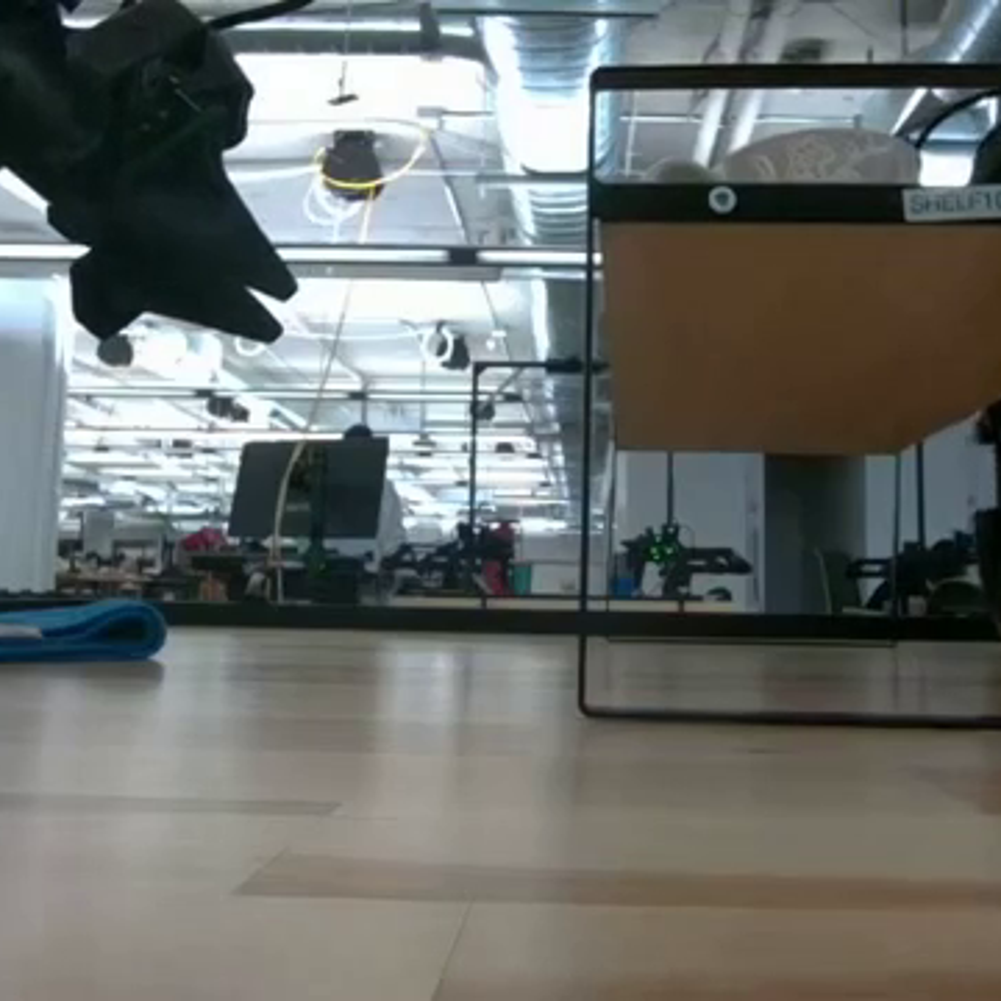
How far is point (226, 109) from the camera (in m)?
0.433
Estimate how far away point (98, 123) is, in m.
0.323
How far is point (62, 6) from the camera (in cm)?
40.8
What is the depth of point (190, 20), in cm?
33.4
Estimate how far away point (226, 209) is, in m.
0.385
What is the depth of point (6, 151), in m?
0.377
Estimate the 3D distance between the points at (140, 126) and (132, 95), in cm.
1.1
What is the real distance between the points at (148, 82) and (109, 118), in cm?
2.6
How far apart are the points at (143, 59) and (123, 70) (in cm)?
0.9
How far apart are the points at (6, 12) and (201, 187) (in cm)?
10.5
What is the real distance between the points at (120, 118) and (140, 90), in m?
0.024
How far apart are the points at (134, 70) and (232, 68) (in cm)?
11.1
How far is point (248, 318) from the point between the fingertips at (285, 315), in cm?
2.3
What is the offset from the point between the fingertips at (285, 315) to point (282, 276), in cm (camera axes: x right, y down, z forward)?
0.5, -1.3, -2.0
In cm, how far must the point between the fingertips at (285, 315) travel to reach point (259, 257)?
3.2
